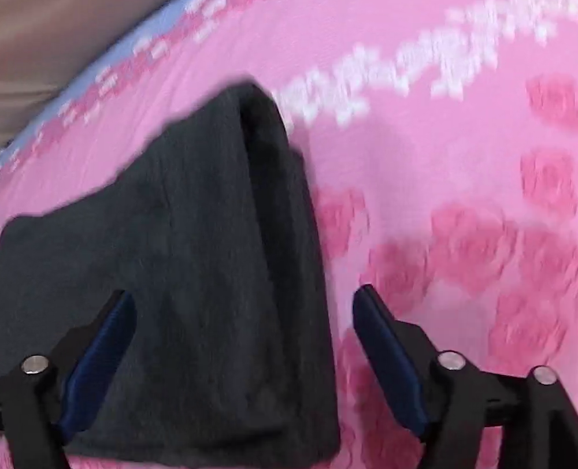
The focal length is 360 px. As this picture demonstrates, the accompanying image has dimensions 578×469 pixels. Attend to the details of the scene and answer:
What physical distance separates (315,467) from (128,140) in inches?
12.02

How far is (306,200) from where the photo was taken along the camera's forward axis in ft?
0.548

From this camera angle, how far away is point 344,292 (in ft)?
0.489

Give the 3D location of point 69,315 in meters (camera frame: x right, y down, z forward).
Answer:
(-0.142, 0.057, 0.199)

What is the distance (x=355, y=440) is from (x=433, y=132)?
143 millimetres

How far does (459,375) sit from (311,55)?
0.228m

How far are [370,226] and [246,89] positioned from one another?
95 millimetres

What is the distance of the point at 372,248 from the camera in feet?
0.500

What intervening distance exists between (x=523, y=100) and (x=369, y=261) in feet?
0.384

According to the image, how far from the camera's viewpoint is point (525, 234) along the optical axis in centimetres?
12.2

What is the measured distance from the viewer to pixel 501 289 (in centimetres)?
11.8

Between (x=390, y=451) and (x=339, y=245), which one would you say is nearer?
(x=390, y=451)

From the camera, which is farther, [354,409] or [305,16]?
[305,16]

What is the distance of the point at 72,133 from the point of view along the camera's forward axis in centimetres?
40.7

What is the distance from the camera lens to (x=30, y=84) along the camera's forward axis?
50.9cm

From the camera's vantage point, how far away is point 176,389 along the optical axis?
14.2cm

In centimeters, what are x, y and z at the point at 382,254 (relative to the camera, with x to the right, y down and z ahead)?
(4.0, 0.9, 14.9)

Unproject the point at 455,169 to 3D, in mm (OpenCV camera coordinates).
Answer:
(78, -28, 150)

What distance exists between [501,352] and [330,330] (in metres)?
0.070

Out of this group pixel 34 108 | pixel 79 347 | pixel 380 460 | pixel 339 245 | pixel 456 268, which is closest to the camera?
pixel 79 347

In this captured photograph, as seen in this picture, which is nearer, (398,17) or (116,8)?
(398,17)

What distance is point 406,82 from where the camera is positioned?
0.602 ft

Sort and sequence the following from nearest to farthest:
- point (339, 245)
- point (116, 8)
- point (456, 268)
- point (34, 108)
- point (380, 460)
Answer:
1. point (380, 460)
2. point (456, 268)
3. point (339, 245)
4. point (116, 8)
5. point (34, 108)
